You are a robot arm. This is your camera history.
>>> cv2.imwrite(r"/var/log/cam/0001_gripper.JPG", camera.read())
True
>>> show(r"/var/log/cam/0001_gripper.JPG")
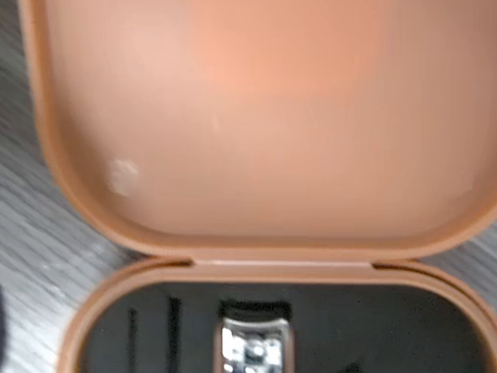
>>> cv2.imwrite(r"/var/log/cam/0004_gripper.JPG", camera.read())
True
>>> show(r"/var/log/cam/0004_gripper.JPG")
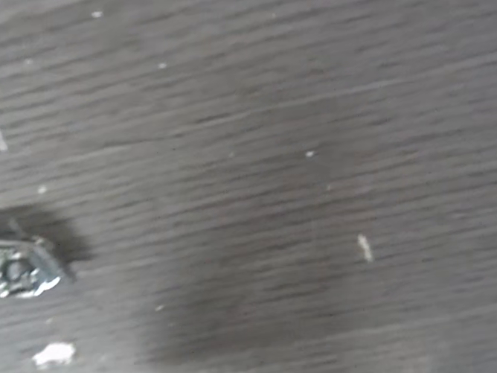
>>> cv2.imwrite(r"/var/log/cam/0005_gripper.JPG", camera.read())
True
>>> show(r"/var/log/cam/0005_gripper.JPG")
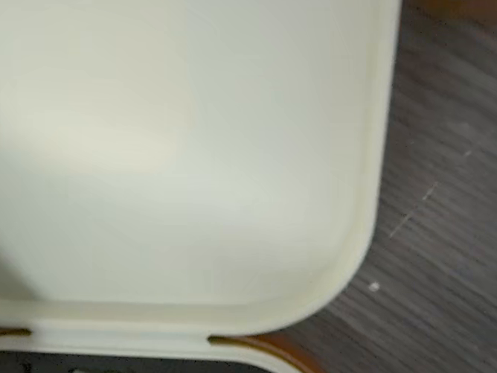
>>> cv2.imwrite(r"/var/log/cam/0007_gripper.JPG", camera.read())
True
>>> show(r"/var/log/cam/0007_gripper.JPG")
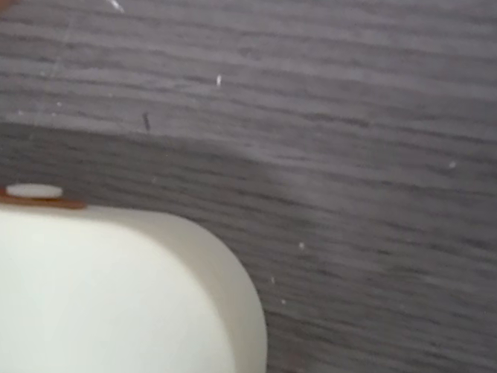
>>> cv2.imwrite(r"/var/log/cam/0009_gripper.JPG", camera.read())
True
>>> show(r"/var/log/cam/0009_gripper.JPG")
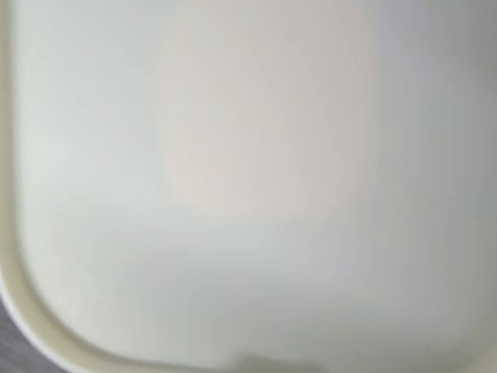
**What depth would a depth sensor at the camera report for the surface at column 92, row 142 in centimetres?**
about 11.5 centimeters

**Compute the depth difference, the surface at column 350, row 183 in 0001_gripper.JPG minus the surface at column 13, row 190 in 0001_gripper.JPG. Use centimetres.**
about -2.8 centimeters

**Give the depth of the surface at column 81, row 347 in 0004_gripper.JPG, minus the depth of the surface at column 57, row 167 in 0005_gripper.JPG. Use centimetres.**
3.1 centimeters

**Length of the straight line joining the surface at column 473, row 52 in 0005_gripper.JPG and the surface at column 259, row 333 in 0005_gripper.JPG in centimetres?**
about 8.0 centimeters

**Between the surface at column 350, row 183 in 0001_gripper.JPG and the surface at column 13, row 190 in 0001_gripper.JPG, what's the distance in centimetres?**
about 8.7 centimeters

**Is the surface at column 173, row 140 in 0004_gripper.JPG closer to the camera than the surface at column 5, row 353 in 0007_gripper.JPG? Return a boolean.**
false

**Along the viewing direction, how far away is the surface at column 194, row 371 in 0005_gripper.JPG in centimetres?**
about 10.8 centimeters

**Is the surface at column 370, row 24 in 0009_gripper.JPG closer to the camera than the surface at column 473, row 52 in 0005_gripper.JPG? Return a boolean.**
true

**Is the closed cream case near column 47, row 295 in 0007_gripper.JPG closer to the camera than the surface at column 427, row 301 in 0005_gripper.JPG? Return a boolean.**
true

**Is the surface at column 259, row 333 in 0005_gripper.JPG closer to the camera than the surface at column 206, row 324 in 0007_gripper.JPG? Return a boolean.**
false

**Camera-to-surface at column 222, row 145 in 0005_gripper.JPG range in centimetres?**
about 9.1 centimeters

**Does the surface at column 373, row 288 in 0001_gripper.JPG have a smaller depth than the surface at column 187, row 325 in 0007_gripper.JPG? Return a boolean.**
false

